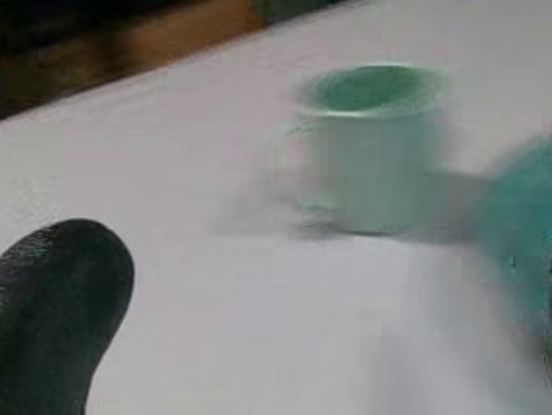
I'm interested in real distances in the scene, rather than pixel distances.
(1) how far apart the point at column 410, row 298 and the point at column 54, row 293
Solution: Around 11.2in.
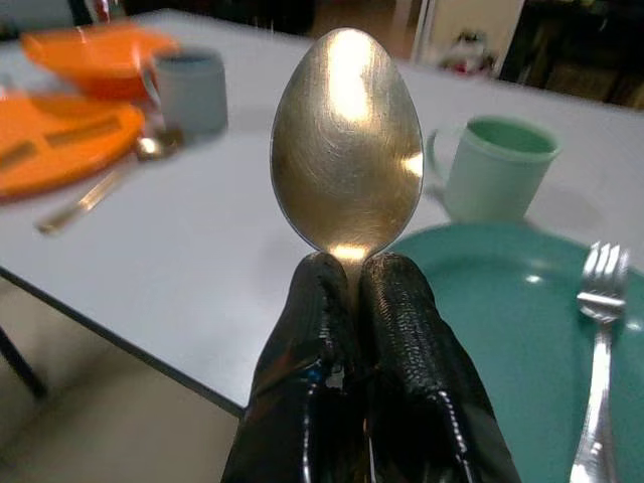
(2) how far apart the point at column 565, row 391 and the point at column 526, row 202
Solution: Around 6.3in.
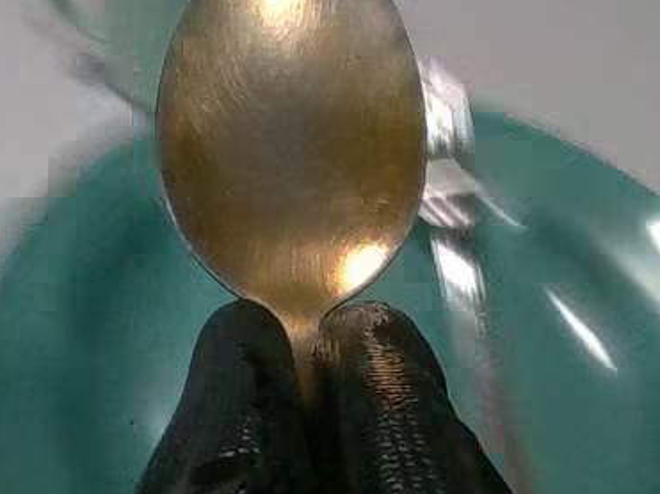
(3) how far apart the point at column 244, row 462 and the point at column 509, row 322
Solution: Around 7.1in.
